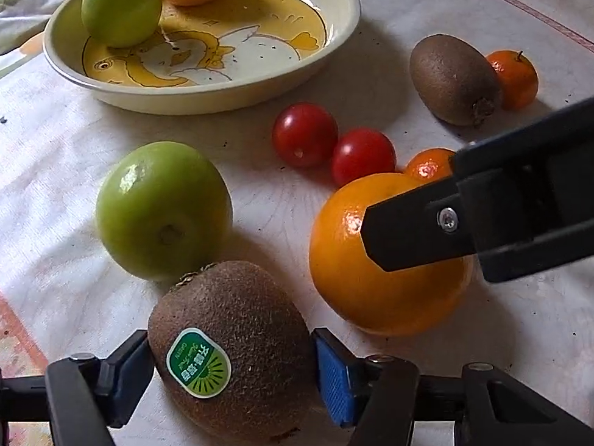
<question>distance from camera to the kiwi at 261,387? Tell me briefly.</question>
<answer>Roughly 0.123 m from the viewpoint.</answer>
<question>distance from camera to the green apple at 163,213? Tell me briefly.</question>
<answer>Roughly 0.159 m from the viewpoint.</answer>
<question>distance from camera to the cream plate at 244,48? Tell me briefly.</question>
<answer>Roughly 0.270 m from the viewpoint.</answer>
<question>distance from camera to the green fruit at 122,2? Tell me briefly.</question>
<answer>Roughly 0.249 m from the viewpoint.</answer>
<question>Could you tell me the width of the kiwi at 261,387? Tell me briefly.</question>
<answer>roughly 0.046 m</answer>
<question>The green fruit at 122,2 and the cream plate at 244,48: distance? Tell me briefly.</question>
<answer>The distance is about 0.083 m.</answer>
